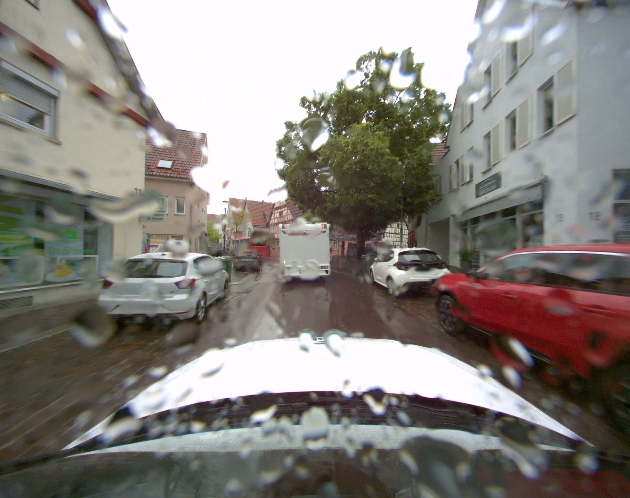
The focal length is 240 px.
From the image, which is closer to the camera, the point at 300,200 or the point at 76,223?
the point at 76,223

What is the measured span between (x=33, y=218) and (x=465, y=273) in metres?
9.57

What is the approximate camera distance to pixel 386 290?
8.20 m

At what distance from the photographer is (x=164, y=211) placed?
8.15 meters

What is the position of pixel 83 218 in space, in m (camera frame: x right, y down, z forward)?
(-6.92, -0.83, 6.90)

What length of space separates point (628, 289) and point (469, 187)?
10.5 m

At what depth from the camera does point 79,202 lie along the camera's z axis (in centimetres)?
616

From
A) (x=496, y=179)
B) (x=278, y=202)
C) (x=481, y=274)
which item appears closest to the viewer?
(x=481, y=274)

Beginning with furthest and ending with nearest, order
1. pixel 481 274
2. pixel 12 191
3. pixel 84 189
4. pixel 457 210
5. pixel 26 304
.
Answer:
pixel 457 210 → pixel 84 189 → pixel 26 304 → pixel 12 191 → pixel 481 274

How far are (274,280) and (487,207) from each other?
29.3ft

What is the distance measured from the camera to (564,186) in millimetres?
5904

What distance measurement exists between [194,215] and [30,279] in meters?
13.2

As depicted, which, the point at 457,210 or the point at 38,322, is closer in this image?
the point at 38,322

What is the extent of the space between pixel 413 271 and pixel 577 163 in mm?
4542

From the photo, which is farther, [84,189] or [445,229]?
[445,229]

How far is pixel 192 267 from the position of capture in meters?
4.87

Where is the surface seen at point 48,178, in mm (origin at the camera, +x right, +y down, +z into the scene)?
(-6521, -1649, 5671)

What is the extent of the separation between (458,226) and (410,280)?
7.21 m

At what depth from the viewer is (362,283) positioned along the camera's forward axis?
32.7ft

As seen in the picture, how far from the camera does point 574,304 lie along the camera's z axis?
2.12 meters

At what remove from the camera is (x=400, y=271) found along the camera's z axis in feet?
22.7

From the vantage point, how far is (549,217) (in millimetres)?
6403

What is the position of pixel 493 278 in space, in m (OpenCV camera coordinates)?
(2.38, 0.42, 3.23)
